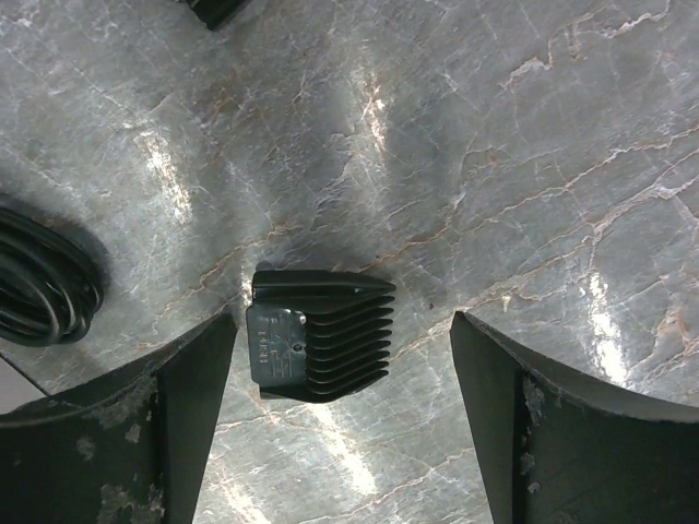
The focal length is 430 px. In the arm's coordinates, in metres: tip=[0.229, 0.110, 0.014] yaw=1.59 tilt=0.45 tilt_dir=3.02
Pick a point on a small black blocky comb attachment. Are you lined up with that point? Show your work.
Small black blocky comb attachment: pixel (319, 324)
Spot straight below the gripper: (342, 322)
Error right in the picture: about -0.008 m
Error up in the picture: about 0.005 m
Picture right, in the arm's axes = (cos(yaw), sin(yaw)) = (cos(1.59), sin(1.59)) = (-0.019, 1.000)
Picture up, in the arm's axes = (-sin(yaw), cos(yaw)) = (-1.000, -0.019)
Move = error right * picture right + error up * picture up = -0.008 * (-0.019, 1.000) + 0.005 * (-1.000, -0.019) = (-0.005, -0.008) m
Target = tip + move = (0.229, 0.110) + (-0.005, -0.008) = (0.224, 0.102) m
Length of the move = sqrt((-0.005)^2 + (-0.008)^2) = 0.009 m
Lined up (within 0.02 m)? 0.009 < 0.02, so yes
